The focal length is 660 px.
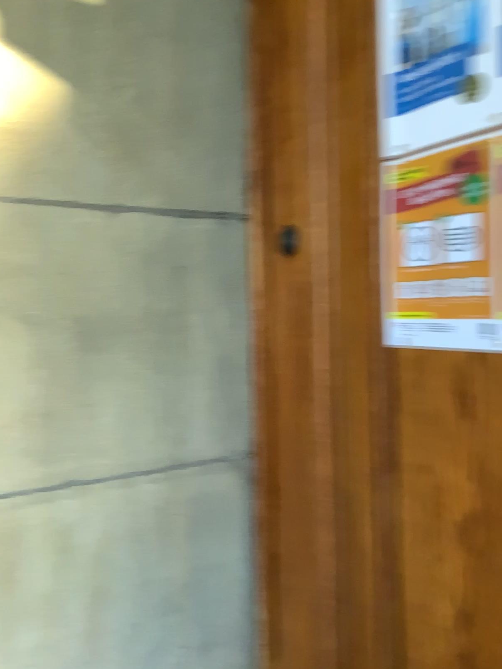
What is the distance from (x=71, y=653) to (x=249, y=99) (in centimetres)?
113

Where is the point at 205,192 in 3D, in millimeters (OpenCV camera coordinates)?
(-92, -288, 1330)

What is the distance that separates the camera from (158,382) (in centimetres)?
129

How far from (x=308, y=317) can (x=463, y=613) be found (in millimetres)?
572

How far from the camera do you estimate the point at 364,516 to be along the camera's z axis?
3.84 feet

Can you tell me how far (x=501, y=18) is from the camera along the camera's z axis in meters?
0.88

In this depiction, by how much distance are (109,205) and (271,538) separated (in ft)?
2.49

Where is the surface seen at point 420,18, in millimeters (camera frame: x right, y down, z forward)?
(262, -488, 1004)

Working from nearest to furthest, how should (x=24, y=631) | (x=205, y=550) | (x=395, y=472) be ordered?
(x=395, y=472)
(x=24, y=631)
(x=205, y=550)

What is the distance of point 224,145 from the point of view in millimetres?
1351

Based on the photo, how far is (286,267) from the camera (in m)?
1.34

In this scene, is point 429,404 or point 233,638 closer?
point 429,404

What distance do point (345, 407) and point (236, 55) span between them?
76cm

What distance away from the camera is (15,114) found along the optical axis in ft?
3.68

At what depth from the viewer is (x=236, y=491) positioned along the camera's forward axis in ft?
4.57

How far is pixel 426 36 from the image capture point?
3.26ft

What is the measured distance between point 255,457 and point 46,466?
441 millimetres

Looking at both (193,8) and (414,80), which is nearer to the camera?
(414,80)

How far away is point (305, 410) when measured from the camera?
1.32 metres

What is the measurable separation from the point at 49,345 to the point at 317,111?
0.66 meters

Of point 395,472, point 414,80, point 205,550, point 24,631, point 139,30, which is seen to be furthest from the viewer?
point 205,550

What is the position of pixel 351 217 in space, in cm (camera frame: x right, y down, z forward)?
(18, -21, 118)
